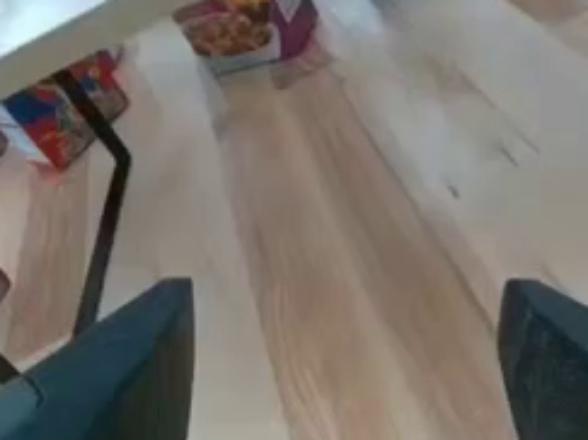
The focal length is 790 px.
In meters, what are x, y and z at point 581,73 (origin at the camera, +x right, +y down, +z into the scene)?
(0.127, -0.065, 0.346)

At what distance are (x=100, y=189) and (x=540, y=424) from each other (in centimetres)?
42.2

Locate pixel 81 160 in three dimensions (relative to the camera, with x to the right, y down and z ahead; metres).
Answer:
(-0.145, -0.041, 0.529)

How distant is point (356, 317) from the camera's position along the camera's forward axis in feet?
0.98

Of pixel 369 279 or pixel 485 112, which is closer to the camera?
pixel 369 279

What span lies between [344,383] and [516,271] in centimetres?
7.2

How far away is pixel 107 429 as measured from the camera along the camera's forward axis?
0.07m

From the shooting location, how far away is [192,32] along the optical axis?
1.644ft

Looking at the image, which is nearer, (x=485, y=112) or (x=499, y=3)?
(x=485, y=112)

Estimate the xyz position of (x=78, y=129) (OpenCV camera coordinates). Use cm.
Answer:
(-14.5, -6.1, 52.1)

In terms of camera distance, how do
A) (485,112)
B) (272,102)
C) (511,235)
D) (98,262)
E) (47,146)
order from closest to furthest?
(511,235), (485,112), (98,262), (272,102), (47,146)

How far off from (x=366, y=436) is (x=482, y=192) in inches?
4.54

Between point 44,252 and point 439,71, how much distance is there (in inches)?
9.75

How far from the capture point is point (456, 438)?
0.790 ft

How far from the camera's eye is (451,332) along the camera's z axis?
272 millimetres

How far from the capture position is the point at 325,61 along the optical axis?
473 mm

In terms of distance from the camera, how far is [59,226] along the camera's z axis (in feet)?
1.56

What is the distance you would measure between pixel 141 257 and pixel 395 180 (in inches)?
5.52

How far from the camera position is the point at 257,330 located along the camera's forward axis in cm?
32.1

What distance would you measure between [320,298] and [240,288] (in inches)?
1.75

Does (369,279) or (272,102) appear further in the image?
(272,102)

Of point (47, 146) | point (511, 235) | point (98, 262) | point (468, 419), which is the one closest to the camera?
point (468, 419)

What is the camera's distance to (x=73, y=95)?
0.47 metres
